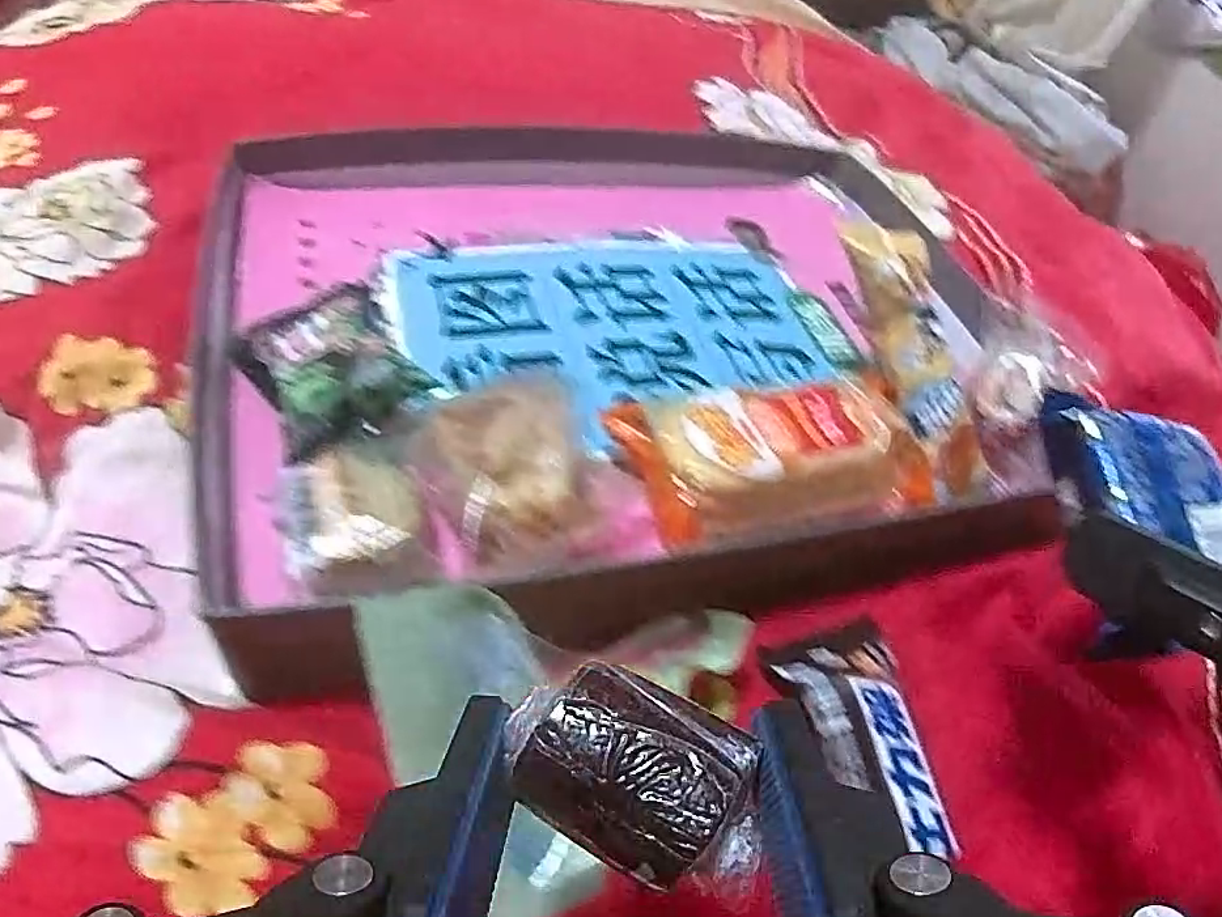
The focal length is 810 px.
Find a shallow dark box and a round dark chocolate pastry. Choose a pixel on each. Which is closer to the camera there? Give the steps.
Shallow dark box: at (629, 620), depth: about 20.8 cm
Round dark chocolate pastry: at (636, 777), depth: about 10.6 cm
Compare the depths: 10.6 < 20.8
Closer to the camera: round dark chocolate pastry
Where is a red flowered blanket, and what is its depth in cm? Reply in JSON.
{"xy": [1, 535], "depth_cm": 18.8}
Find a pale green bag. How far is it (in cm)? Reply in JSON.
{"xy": [433, 666], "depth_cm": 16.8}
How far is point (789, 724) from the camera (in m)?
0.112
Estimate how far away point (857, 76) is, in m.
0.593
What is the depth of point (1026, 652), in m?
0.246
